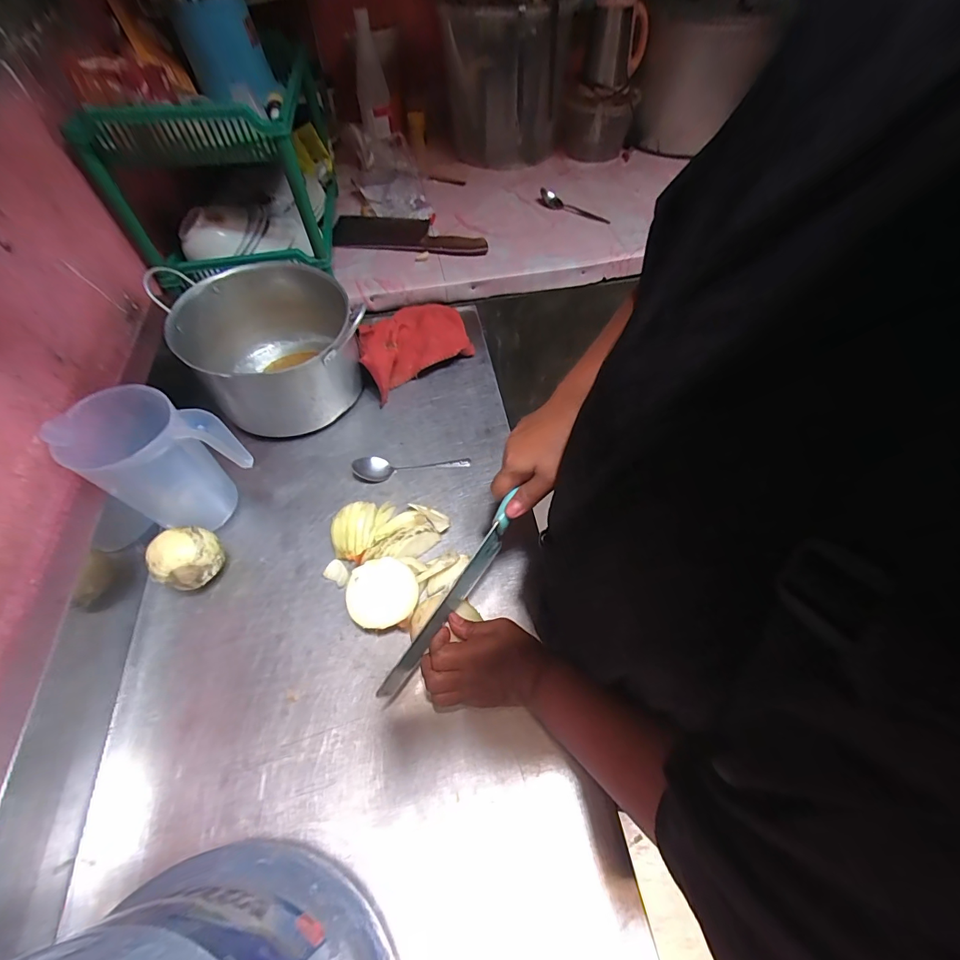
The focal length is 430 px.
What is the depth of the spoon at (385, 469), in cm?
58.5
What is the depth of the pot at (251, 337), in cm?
62.6
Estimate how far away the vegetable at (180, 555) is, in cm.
48.5
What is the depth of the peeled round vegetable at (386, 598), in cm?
47.2
